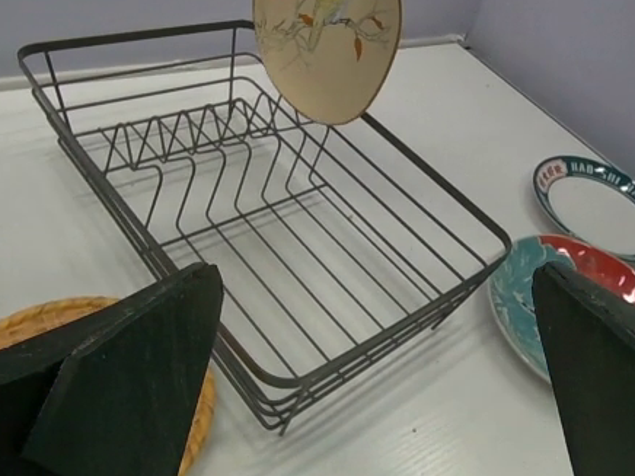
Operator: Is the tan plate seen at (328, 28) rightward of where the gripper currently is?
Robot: No
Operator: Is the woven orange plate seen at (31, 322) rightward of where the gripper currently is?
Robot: No
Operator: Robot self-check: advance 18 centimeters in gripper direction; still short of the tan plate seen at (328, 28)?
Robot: Yes
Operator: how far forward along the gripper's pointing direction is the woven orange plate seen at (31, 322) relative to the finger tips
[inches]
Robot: 4.5 inches
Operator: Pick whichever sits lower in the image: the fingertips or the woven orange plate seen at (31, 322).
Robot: The woven orange plate seen at (31, 322)
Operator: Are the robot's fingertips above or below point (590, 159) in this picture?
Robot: Below
